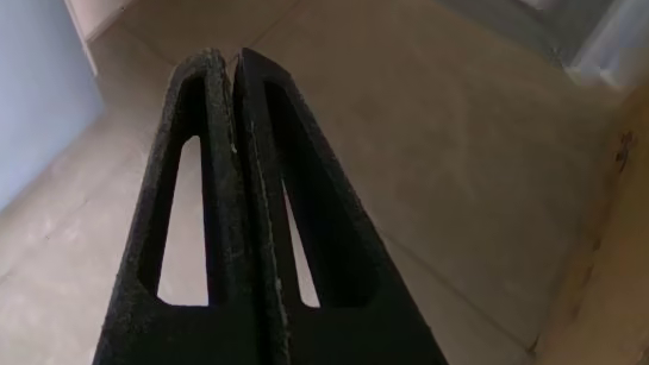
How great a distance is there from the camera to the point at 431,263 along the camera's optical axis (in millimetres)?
1164

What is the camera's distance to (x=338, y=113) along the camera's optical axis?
1.239m

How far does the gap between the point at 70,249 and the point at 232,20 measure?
1.528 ft

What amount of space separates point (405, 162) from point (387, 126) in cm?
6.4

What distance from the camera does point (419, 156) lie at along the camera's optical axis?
122.4 cm

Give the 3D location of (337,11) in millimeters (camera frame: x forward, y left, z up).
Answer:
(1306, -20, 289)

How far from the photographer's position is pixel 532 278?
3.833 feet

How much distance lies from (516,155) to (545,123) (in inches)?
2.94

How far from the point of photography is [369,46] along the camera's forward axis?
50.74 inches

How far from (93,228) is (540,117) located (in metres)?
0.704

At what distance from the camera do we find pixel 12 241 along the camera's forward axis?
44.11 inches

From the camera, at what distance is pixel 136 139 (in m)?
1.190

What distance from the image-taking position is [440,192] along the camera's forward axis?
1205 mm

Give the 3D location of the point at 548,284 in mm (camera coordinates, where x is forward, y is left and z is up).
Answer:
(1171, -299, -137)

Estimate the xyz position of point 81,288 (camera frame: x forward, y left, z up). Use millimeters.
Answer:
(1109, 356, -157)

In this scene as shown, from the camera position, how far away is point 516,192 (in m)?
1.214
